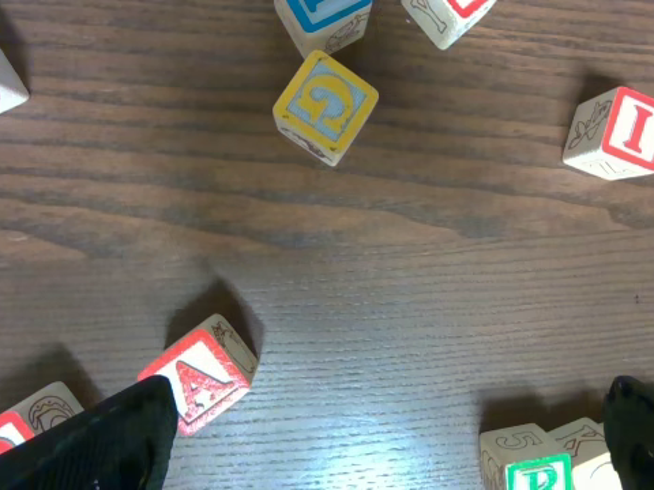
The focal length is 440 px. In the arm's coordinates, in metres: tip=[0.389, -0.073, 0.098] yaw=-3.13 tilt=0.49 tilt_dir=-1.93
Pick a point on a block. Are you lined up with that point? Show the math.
Block: at (199, 374)
Spot straight below the gripper: (339, 319)
Error right in the image ≈ -0.053 m
Error up in the image ≈ -0.014 m
Image right, in the arm's axes = (cos(yaw), sin(yaw)) = (cos(-3.13), sin(-3.13)) = (-1.000, -0.012)
Image up, in the arm's axes = (-sin(yaw), cos(yaw)) = (0.012, -1.000)
Move = error right × image right + error up × image up = -0.053 × (-1.000, -0.012) + (-0.014) × (0.012, -1.000) = (0.053, 0.015) m
Goal = tip + move = (0.389, -0.073) + (0.053, 0.015) = (0.442, -0.058) m
Distance to move = √(0.053² + 0.015²) = 0.055 m
Lined up (within 0.02 m)? 0.055 ≥ 0.02, so no
